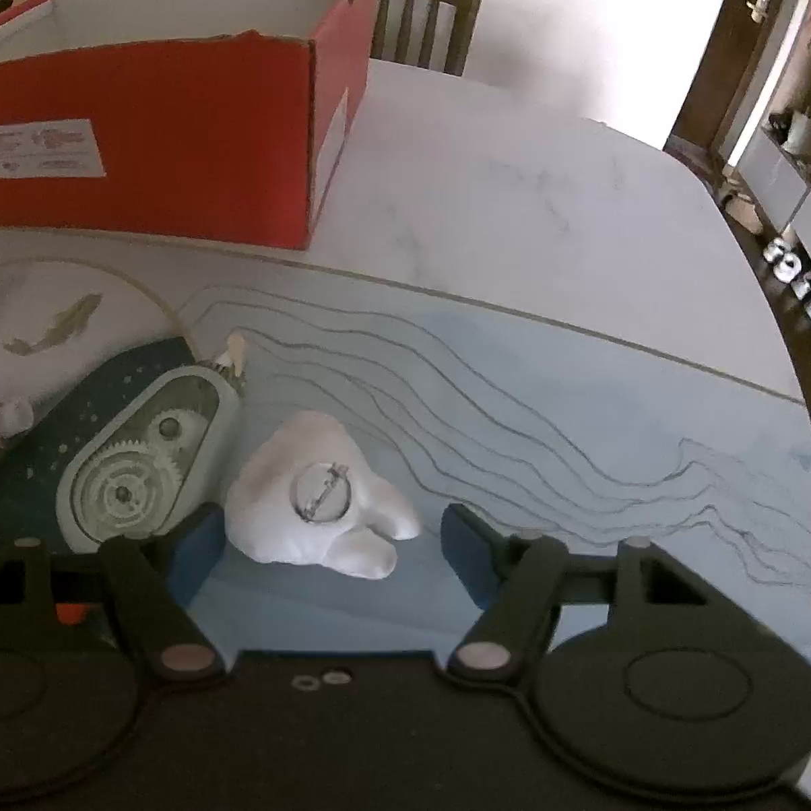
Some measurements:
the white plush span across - 5.5 cm
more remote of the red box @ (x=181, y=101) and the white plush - the red box
